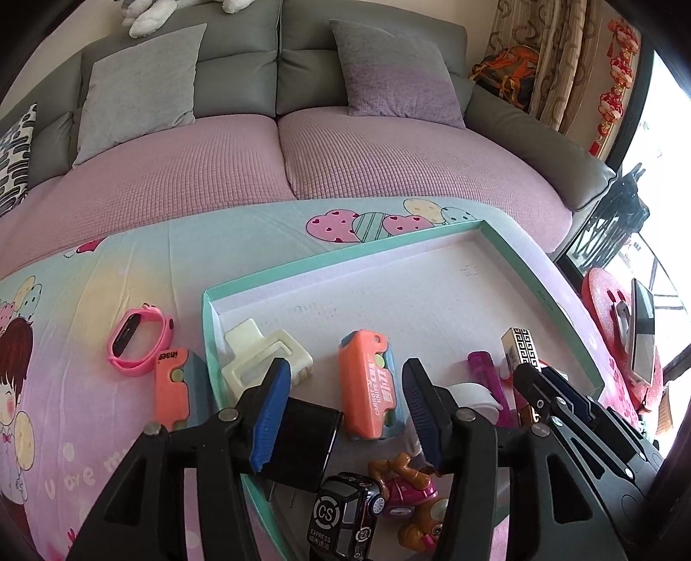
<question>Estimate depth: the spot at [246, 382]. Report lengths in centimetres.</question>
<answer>about 14.1cm</answer>
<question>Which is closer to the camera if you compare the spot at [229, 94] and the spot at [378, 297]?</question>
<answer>the spot at [378, 297]</answer>
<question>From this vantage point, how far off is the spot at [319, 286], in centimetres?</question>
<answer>about 22.0cm</answer>
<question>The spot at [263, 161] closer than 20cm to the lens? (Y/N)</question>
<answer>N</answer>
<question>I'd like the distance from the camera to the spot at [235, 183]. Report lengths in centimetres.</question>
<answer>about 34.2cm</answer>
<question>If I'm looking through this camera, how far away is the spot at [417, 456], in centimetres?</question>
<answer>about 13.3cm</answer>
